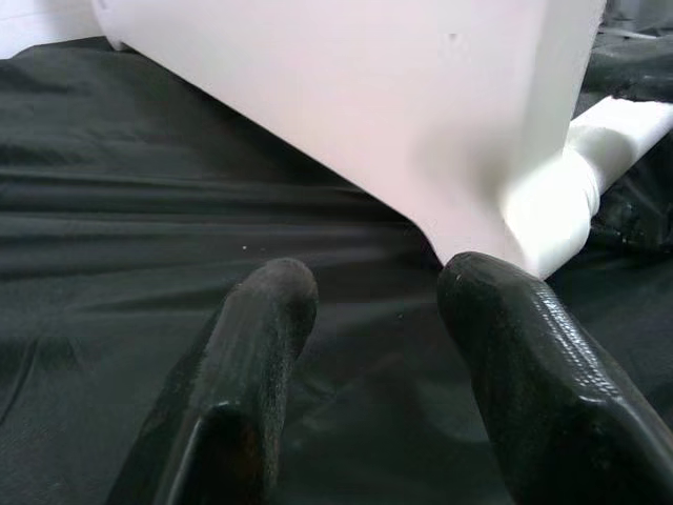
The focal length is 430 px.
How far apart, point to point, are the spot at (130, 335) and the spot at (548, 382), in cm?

14.3

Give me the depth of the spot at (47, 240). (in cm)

20.3

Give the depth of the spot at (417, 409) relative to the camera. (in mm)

134

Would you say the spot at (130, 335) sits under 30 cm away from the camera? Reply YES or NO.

YES

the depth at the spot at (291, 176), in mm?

248

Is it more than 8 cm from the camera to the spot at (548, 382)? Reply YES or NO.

NO

